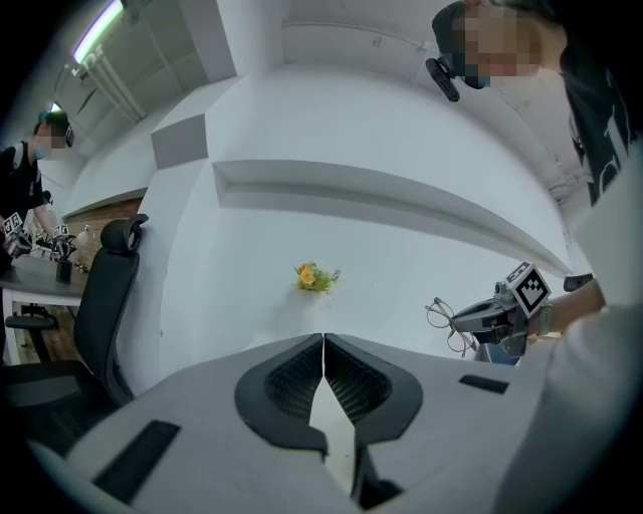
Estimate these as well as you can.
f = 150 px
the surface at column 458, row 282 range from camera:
640 mm.
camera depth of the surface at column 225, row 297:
578 mm.
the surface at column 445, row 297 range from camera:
620 mm.
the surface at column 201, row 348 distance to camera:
517 mm.
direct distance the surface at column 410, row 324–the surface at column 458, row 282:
374 mm.
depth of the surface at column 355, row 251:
647 mm.
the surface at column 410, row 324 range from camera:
588 mm.
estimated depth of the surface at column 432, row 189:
578 mm.
